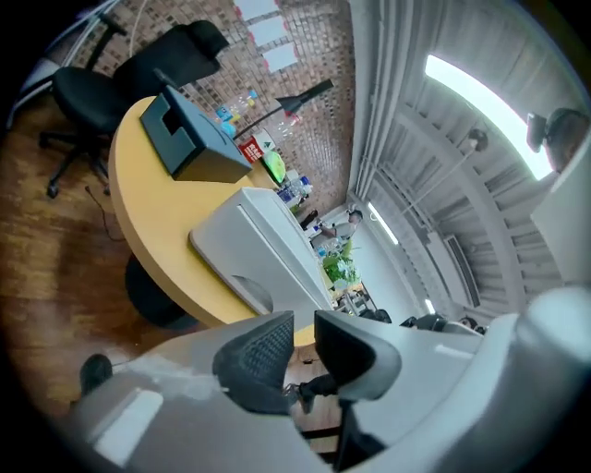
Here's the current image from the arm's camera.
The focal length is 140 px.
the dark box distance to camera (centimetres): 12.1
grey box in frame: true
